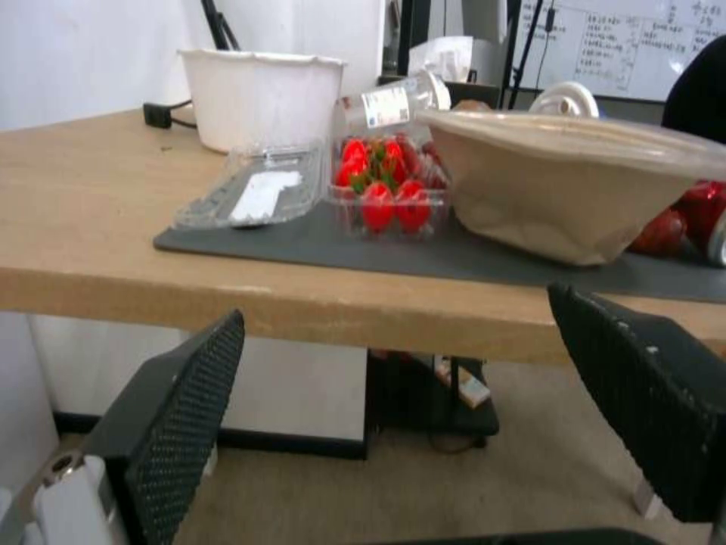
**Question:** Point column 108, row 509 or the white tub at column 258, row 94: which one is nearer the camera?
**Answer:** point column 108, row 509

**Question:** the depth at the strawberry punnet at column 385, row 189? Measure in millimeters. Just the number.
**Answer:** 264

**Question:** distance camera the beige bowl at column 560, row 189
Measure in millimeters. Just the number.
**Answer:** 216

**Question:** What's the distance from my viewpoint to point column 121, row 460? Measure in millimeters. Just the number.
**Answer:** 65

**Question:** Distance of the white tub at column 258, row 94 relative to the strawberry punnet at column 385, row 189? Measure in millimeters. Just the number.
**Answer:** 229

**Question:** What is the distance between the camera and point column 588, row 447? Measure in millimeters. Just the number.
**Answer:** 1189

